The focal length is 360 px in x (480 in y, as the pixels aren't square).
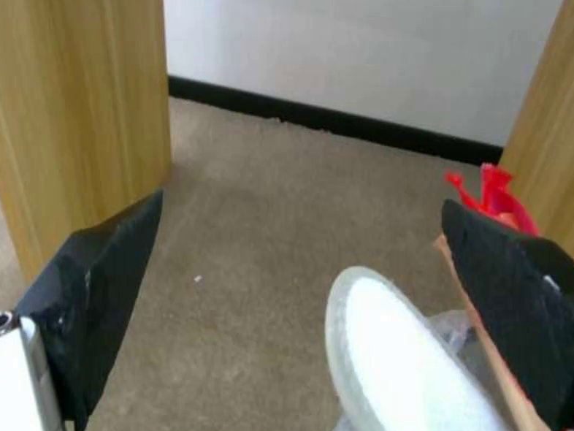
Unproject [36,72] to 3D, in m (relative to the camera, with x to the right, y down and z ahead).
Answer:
(-0.308, -0.131, 0.422)

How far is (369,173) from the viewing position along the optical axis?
908 millimetres

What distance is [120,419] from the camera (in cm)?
46.4

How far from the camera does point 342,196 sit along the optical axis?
83.0 centimetres

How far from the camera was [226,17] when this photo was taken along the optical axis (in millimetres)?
932

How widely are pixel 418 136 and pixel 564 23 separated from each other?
17.97 inches

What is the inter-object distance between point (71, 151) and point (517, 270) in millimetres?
562

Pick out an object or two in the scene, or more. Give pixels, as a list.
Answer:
- slipper (399,364)

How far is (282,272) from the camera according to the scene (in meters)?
0.65

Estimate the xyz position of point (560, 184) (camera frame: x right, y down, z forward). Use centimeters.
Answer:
(36.7, -3.1, 48.6)

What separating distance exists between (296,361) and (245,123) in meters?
0.61

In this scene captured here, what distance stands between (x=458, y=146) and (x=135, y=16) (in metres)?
0.82

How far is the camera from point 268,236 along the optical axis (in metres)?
0.72

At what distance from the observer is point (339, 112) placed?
38.98 inches

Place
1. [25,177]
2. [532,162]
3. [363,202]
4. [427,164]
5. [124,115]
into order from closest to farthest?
[25,177] → [532,162] → [124,115] → [363,202] → [427,164]

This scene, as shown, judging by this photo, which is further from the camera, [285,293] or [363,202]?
[363,202]

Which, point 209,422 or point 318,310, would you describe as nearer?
point 209,422

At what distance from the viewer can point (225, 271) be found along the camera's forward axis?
648 millimetres
